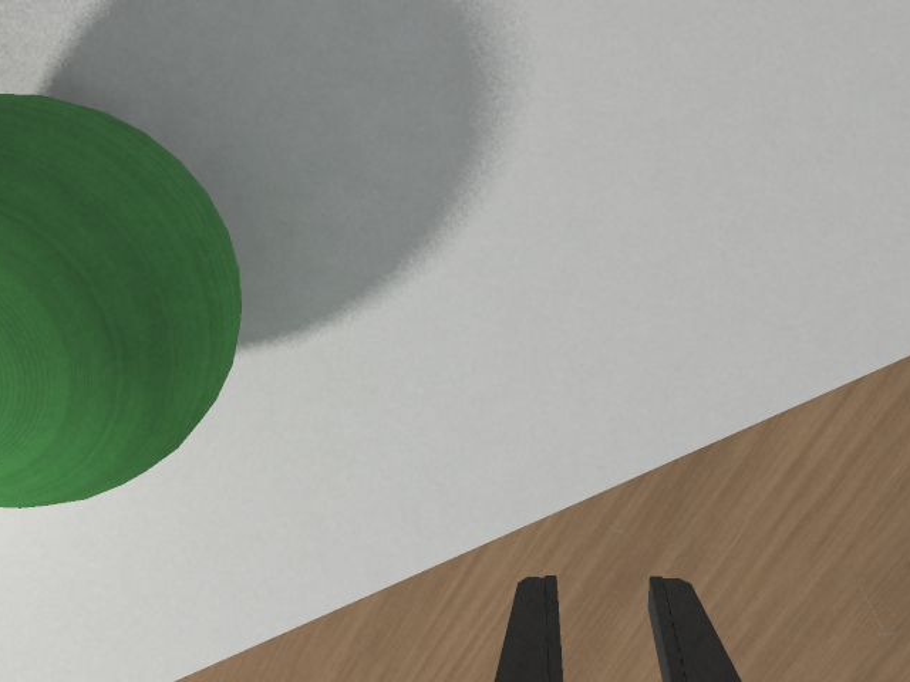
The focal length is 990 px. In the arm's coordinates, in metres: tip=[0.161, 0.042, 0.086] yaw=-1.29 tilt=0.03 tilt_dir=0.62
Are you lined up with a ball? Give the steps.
Ball: at (43, 301)
Where the gripper would land: (572, 345)
Gap right in the image ≈ -0.074 m
Gap up in the image ≈ 0.030 m
Image right, in the arm's axes = (cos(yaw), sin(yaw)) = (cos(-1.29), sin(-1.29)) = (0.277, -0.961)
Image up, in the arm's axes = (-sin(yaw), cos(yaw)) = (0.961, 0.277)
Move = gap right * image right + gap up * image up = -0.074 * (0.277, -0.961) + 0.030 * (0.961, 0.277) = (0.008, 0.079) m
New position = tip + move = (0.161, 0.042) + (0.008, 0.079) = (0.169, 0.121) m
Distance to move = sqrt(0.008^2 + 0.079^2) = 0.079 m
Lined up (within 0.02 m)? 0.079 >= 0.02, so no
